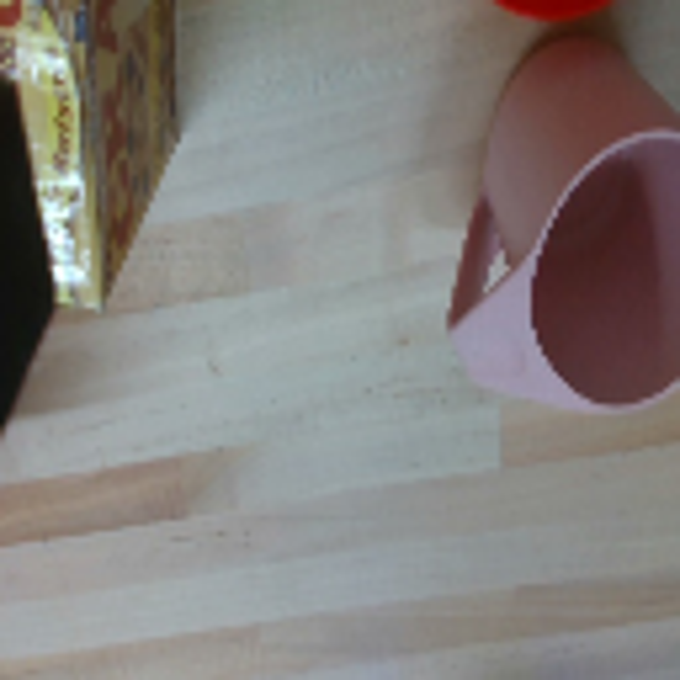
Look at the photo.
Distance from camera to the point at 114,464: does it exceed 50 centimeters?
no

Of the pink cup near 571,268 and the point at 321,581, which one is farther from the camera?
the point at 321,581

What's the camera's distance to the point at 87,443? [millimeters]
373 millimeters

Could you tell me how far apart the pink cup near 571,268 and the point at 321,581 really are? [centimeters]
20.9 centimeters

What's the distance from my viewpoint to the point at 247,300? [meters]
0.344 meters

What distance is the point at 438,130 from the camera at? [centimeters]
31.3 centimeters

